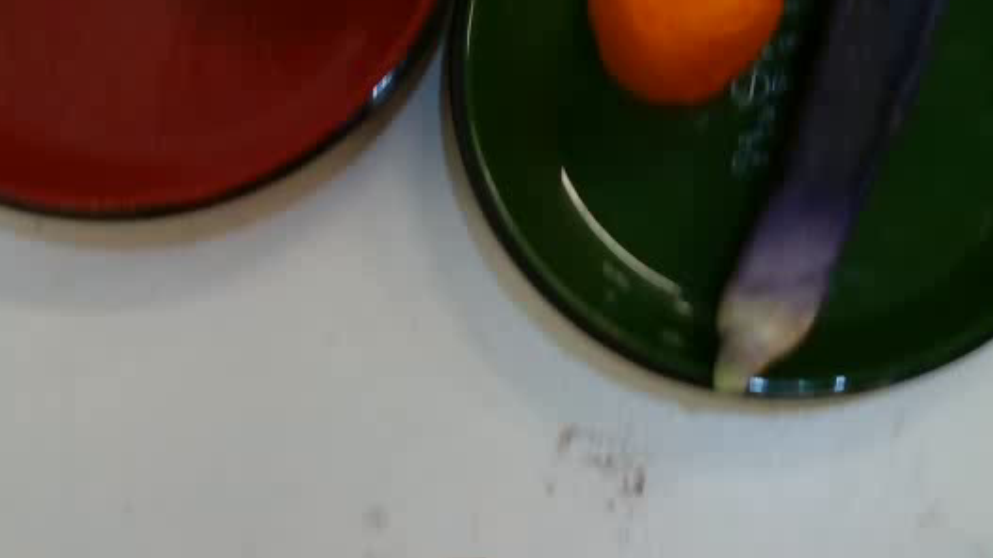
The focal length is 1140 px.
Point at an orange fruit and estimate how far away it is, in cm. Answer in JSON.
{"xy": [684, 10], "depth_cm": 36.1}
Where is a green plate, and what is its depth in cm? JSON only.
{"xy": [622, 202], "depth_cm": 40.4}
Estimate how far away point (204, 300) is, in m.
0.41
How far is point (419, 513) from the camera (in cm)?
40.0
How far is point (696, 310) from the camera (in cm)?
39.8
